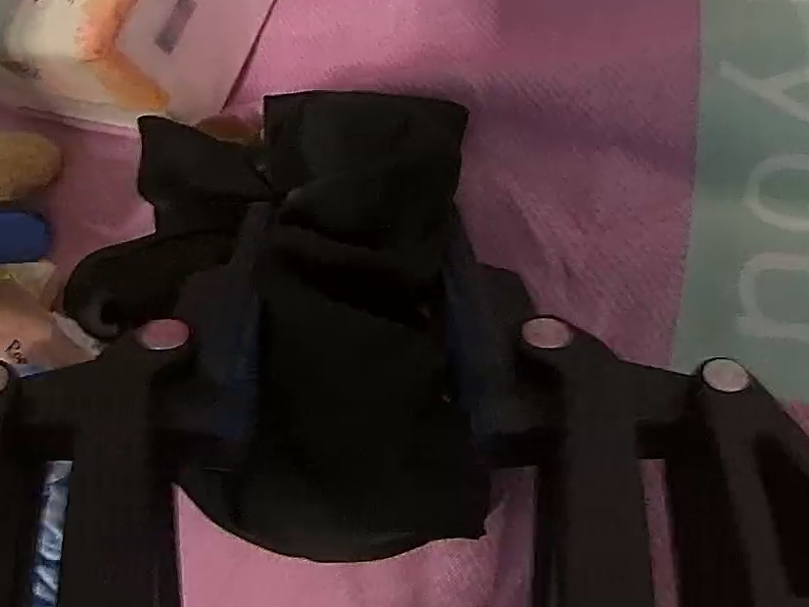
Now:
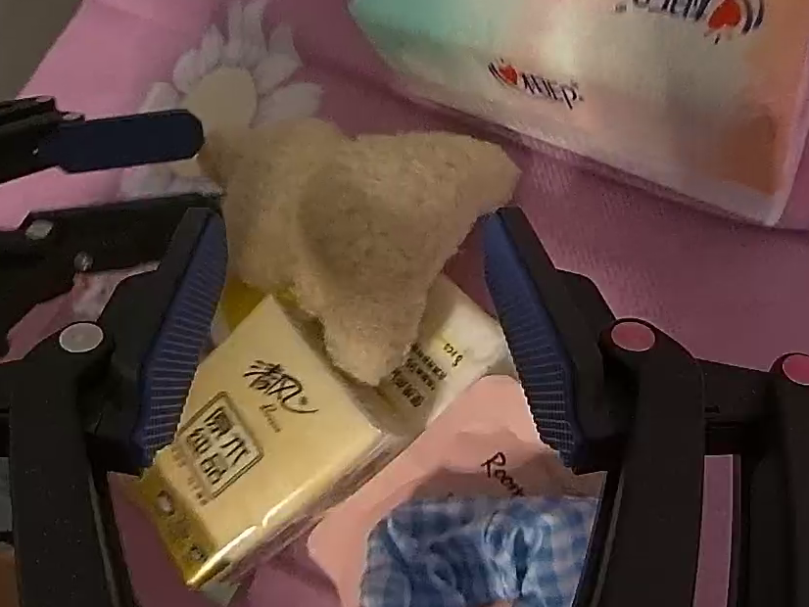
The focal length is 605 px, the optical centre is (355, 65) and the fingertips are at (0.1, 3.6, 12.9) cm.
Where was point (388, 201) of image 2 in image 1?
out of view
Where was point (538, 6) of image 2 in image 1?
[9, 11]
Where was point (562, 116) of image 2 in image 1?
[53, 90]
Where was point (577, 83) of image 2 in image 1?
[26, 58]
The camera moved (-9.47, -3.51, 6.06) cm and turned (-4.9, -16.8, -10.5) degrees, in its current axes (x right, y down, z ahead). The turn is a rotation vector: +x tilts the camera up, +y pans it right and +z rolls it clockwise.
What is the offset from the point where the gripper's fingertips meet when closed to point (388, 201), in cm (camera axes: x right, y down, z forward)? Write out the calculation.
In image 1: out of view, so can't triangulate
Depth by eye ≈ 14.3 cm
Right of the camera = (x − centre x) × depth / focal length = (388 − 355) × 14.3 / 605 = 0.8 cm
Down from the camera = (y − centre y) × depth / focal length = (201 − 65) × 14.3 / 605 = 3.2 cm
From the fingertips = (right, down, depth) − fingertips = (0.8, 3.2, 14.3) − (0.1, 3.6, 12.9) = (0.7, -0.4, 1.4) cm
Between the fingers? maybe
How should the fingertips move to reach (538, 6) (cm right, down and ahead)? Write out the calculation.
In image 1: (9, 11)
Lens distortion: too large to triangulate
Depth by eye ≈ 13.4 cm
Right of the camera ≈ 4.2 cm
Down from the camera ≈ -1.4 cm
From the fingertips = (right, down, depth) − fingertips = (4.2, -1.4, 13.4) − (0.1, 3.6, 12.9) = (4.1, -5.0, 0.5) cm
Between the fingers? no
